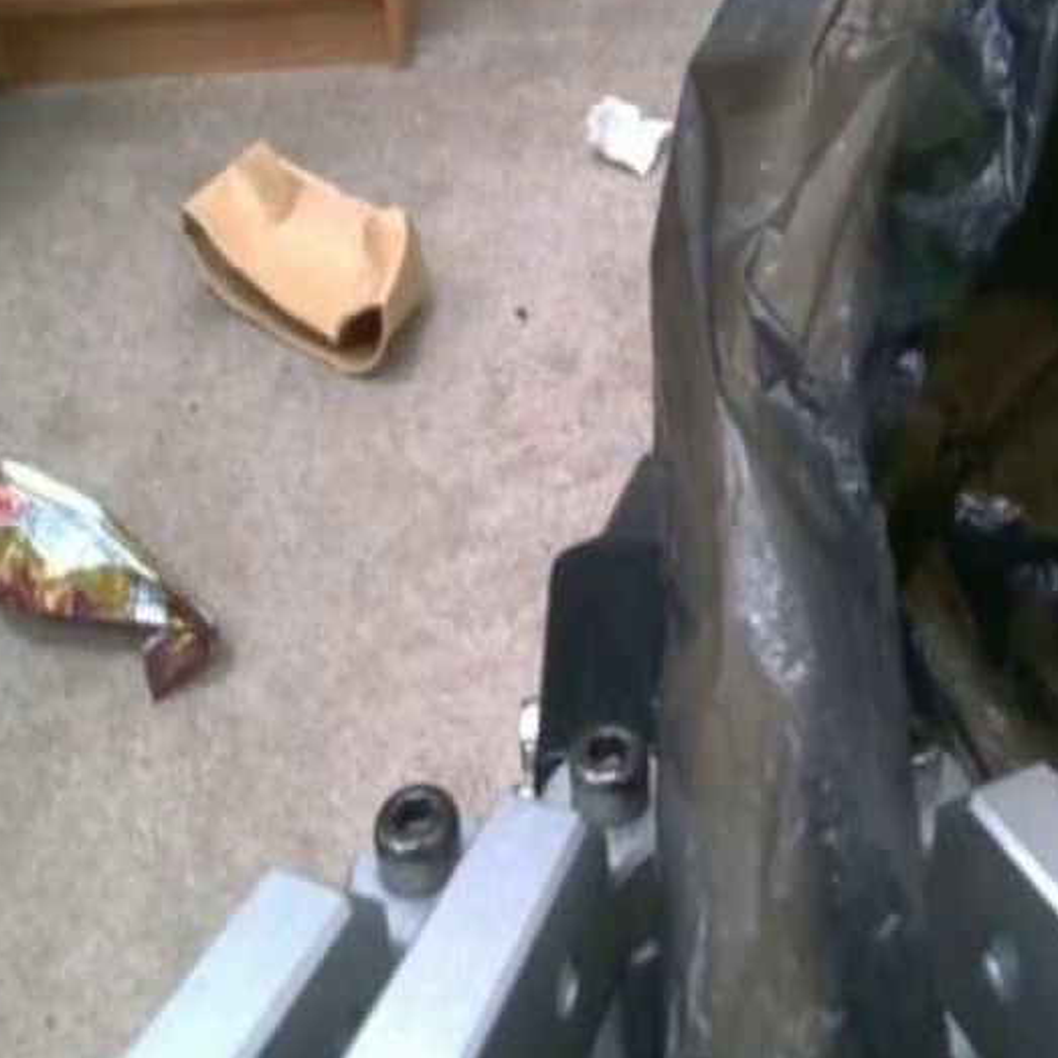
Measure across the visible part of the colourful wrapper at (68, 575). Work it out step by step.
Physical size ≈ 6.2 cm
Edge pixels: (45, 615), (106, 515)
Apparent size = √((106 - 45)² + (615 - 515)²) = 117 px
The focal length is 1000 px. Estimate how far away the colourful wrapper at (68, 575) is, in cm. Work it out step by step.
Depth = focal length × physical size / apparent size = 1000 × 6.2 / 117 = 53.0 cm
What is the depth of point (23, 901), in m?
0.45
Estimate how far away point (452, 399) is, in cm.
65.9
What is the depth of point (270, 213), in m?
0.72
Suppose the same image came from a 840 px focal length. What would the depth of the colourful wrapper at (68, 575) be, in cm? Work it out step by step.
Depth = focal length × physical size / apparent size = 840 × 6.2 / 117 = 44.5 cm
